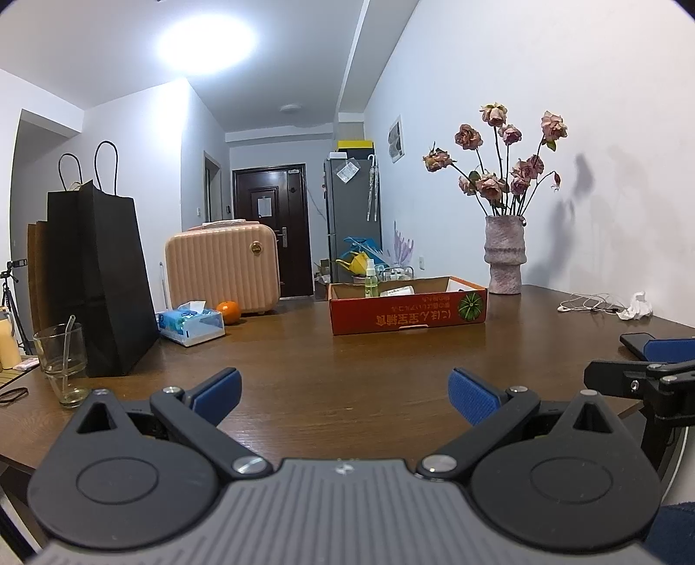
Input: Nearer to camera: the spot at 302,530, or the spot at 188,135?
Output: spot at 302,530
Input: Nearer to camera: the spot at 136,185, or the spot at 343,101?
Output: spot at 136,185
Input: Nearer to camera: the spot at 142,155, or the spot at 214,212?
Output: spot at 142,155
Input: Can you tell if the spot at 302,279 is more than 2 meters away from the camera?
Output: yes
